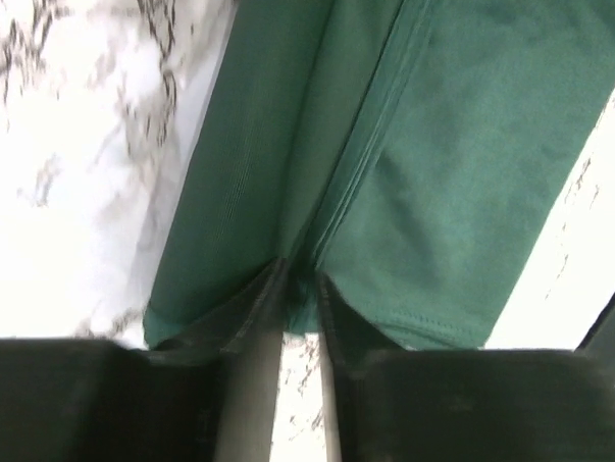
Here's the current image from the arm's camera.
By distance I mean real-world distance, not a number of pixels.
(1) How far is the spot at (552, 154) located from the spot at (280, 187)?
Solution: That's roughly 12.9 centimetres.
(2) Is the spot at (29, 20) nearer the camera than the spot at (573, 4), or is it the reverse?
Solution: The nearer one is the spot at (29, 20).
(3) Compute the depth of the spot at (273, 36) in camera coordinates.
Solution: Roughly 11.7 centimetres from the viewpoint.
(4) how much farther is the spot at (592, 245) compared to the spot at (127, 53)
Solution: About 11.9 centimetres further away.
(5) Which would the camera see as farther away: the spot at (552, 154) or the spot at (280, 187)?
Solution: The more distant is the spot at (552, 154).
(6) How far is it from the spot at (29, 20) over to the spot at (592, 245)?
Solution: Roughly 27.6 centimetres in a straight line.
